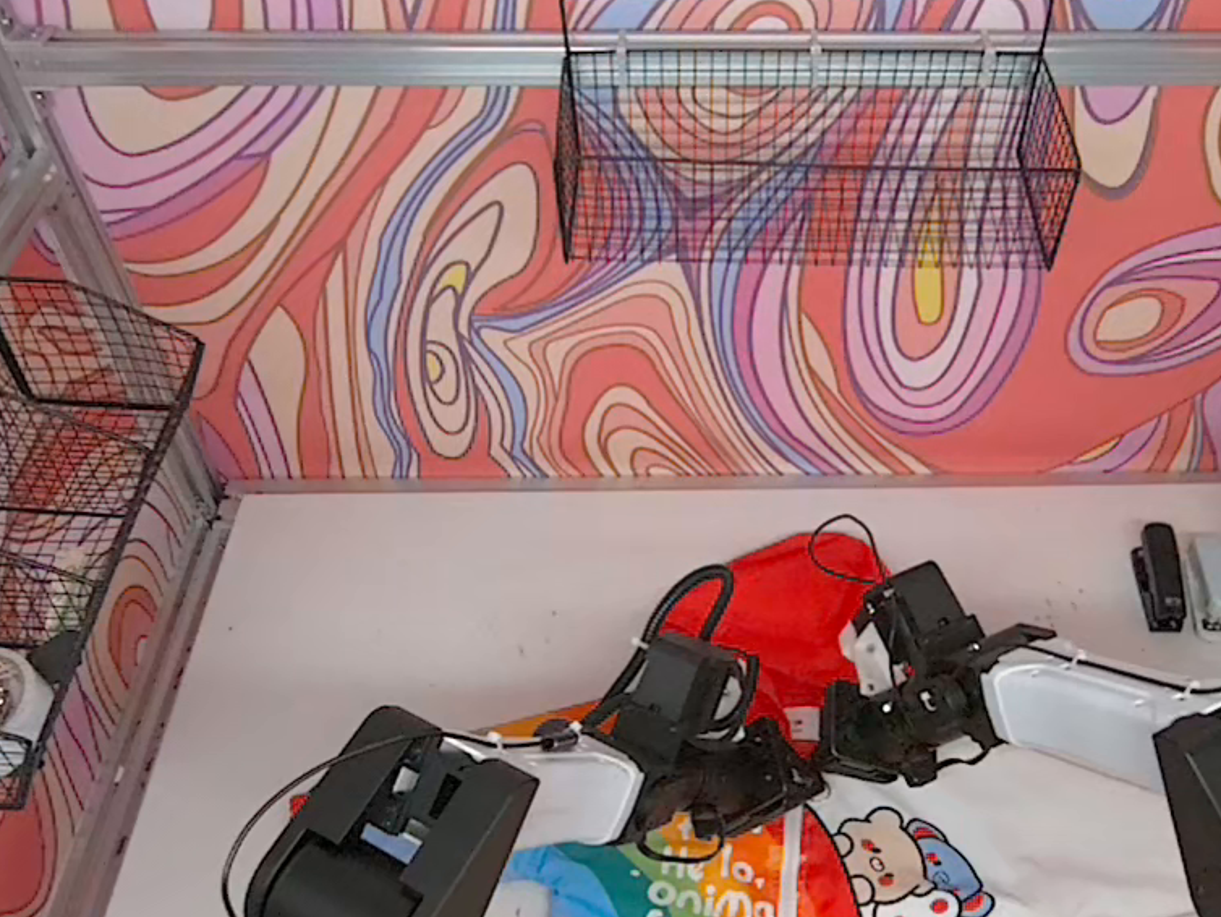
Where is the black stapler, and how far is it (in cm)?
(1161, 582), 110.1 cm
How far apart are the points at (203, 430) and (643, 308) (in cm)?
47.3
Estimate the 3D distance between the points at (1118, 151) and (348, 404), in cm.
75.2
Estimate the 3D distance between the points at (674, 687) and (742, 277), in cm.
44.8
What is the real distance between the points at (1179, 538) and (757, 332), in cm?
44.8
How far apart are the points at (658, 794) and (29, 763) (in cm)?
36.8
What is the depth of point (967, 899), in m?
0.905
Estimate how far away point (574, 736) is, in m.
0.703
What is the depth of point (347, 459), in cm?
124.6
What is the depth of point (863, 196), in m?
1.031
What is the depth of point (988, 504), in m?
1.199
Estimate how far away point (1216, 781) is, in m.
0.568
